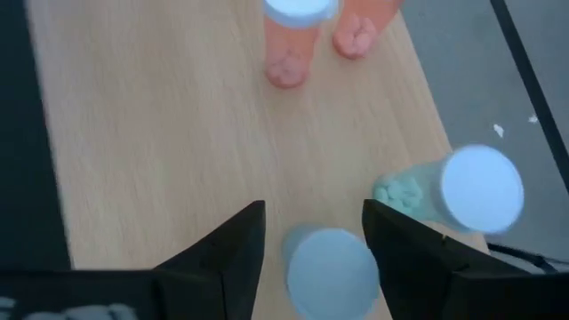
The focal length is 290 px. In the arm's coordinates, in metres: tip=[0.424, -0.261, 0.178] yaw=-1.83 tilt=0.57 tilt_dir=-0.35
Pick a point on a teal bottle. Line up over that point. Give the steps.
Teal bottle: pixel (331, 272)
Where the gripper would land: (302, 213)
Offset right in the picture ≈ 0.000 m
Offset up in the picture ≈ -0.018 m
Picture right, in the arm's axes = (cos(yaw), sin(yaw)) = (cos(-1.83), sin(-1.83)) = (-0.256, -0.967)
Picture up, in the arm's axes = (-sin(yaw), cos(yaw)) = (0.967, -0.256)
Move = offset right · picture right + offset up · picture up = 0.000 · (-0.256, -0.967) + (-0.018) · (0.967, -0.256) = (-0.017, 0.005) m
New position = tip + move = (0.424, -0.261) + (-0.017, 0.005) = (0.407, -0.256) m
Distance to move = √((-0.017)² + 0.005²) = 0.018 m
Lined up to begin with (within 0.02 m)? 0.018 < 0.02, so yes
